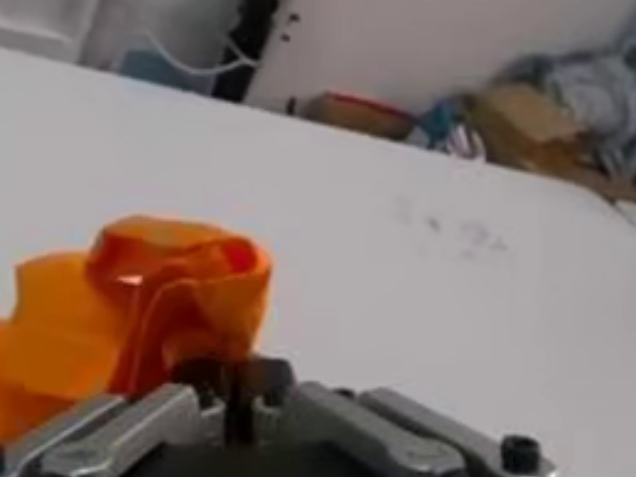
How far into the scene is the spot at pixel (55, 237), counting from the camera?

0.45m from the camera.

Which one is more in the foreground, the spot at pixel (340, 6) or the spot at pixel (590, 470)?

The spot at pixel (590, 470) is closer.

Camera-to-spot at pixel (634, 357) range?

0.67m.

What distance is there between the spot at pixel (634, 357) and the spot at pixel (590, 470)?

I get 0.18m.

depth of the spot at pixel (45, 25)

1.57m.

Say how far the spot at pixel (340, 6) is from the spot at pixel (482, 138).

roughly 0.60m

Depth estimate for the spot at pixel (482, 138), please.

I'd estimate 2.48m.

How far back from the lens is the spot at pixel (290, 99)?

2.36m.

